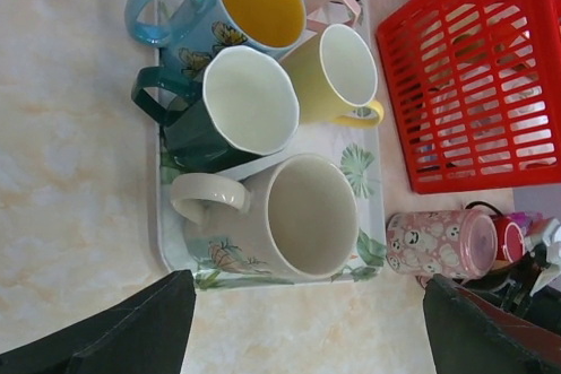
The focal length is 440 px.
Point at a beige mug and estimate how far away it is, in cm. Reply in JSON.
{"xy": [283, 223], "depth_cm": 40.3}
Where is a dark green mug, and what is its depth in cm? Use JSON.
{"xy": [243, 120], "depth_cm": 35.1}
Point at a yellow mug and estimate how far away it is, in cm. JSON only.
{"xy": [334, 95], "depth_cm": 40.6}
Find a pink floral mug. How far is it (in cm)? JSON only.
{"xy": [451, 244], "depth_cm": 54.7}
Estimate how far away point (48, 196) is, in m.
0.335
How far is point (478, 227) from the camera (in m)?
0.543
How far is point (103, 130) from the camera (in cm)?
36.8
